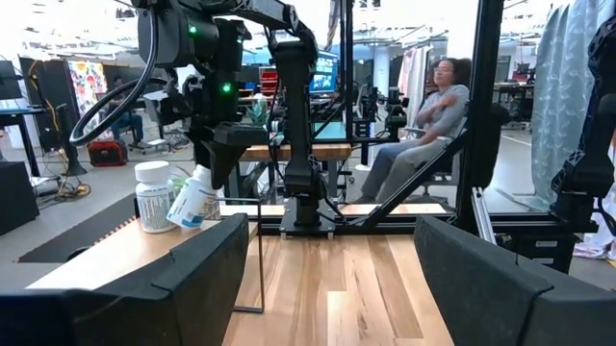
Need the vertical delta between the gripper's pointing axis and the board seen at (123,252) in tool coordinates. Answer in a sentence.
Nudge it 17 centimeters down.
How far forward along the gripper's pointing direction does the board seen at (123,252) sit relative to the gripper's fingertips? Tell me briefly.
Approximately 24 centimeters.
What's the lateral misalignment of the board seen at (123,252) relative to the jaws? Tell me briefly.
Probably 25 centimeters to the left.
